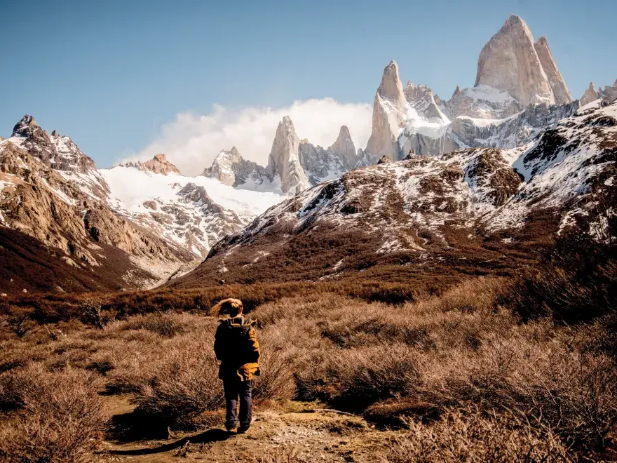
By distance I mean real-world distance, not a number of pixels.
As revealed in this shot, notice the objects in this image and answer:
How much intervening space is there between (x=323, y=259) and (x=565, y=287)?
53086mm

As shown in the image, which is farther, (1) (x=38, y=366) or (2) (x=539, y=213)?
(2) (x=539, y=213)

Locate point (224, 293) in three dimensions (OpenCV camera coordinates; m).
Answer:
(-5.44, 4.05, 22.49)

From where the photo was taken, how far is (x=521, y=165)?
251 feet

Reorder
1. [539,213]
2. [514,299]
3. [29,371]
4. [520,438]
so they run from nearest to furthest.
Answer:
[520,438] → [29,371] → [514,299] → [539,213]

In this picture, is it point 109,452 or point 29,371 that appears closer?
point 109,452

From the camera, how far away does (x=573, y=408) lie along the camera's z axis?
3297mm

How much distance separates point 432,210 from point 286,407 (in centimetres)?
6882

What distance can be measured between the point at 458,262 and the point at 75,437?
47.2 metres

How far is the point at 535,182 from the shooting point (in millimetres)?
64480

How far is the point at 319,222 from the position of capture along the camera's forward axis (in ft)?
255

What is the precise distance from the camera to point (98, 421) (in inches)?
211

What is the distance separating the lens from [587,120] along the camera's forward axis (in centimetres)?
7139

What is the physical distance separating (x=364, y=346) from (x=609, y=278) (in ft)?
18.9

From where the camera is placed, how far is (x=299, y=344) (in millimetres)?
9711

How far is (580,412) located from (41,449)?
5.64 m

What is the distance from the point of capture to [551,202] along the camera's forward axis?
55.4 m

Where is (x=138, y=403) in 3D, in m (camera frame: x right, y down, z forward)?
(-3.36, 3.41, 6.85)

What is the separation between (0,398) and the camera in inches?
258

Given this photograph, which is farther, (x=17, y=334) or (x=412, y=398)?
(x=17, y=334)

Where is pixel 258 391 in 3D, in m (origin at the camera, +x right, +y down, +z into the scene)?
(-0.93, 3.00, 6.45)

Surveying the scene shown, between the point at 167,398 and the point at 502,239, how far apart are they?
57.6 m

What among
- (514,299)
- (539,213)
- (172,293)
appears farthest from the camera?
(539,213)
